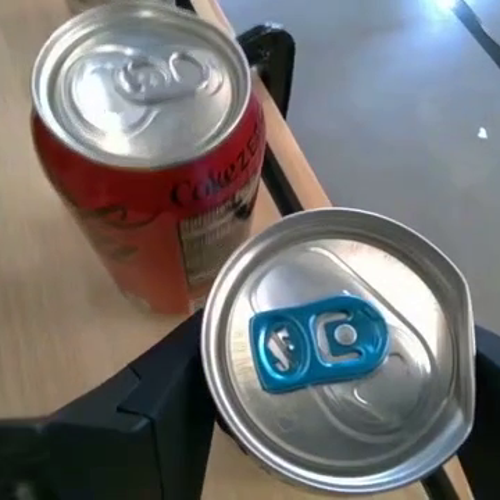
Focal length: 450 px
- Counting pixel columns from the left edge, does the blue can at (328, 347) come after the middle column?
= yes
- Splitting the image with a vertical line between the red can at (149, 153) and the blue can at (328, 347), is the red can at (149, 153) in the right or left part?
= left
